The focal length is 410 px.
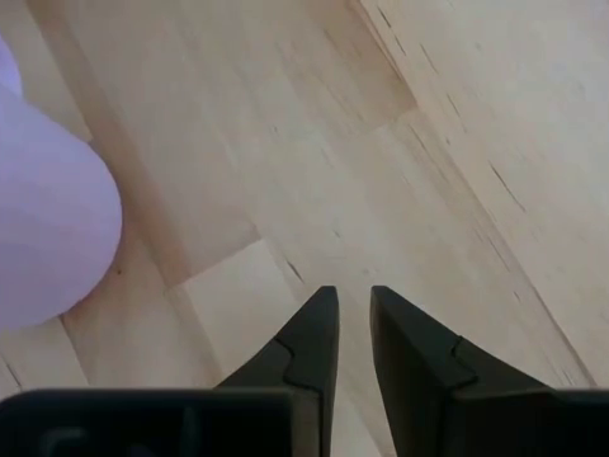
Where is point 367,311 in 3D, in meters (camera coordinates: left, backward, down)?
(-0.027, -0.175, 0.035)

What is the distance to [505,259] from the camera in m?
0.177

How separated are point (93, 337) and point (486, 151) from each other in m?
0.191

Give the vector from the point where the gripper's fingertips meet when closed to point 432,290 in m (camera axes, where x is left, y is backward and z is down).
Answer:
(-0.040, -0.067, 0.007)

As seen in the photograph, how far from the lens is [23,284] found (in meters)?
0.129

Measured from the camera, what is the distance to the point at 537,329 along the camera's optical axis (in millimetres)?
171

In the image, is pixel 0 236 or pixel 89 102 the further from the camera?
pixel 89 102

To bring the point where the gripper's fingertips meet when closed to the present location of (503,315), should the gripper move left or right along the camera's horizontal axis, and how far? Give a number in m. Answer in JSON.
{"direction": "right", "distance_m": 0.070}

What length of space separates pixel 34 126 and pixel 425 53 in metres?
0.165

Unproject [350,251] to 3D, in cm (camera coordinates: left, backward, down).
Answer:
(-2.0, -18.0, 1.0)

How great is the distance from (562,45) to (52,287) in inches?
9.58

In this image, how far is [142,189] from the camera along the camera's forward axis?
0.188m

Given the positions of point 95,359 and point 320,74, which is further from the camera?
point 320,74

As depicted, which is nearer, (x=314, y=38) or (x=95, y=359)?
(x=95, y=359)

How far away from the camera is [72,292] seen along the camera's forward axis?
0.158 metres

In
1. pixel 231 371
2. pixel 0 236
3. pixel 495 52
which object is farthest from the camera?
pixel 495 52

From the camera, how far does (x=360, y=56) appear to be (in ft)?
0.646

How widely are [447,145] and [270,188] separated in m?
0.083

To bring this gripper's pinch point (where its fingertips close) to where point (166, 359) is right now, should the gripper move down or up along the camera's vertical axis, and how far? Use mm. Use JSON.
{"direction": "down", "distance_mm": 36}

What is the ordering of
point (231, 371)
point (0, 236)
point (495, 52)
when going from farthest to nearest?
point (495, 52) → point (231, 371) → point (0, 236)

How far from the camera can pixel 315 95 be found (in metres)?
0.194

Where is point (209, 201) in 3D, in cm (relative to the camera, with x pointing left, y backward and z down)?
(4.2, -18.6, -1.2)

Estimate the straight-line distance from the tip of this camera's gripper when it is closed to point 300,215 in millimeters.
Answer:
81

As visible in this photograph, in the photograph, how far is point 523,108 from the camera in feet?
0.621

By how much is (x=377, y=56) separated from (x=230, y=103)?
0.241ft

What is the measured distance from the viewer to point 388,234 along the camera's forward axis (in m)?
0.181

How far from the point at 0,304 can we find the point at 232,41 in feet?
0.481
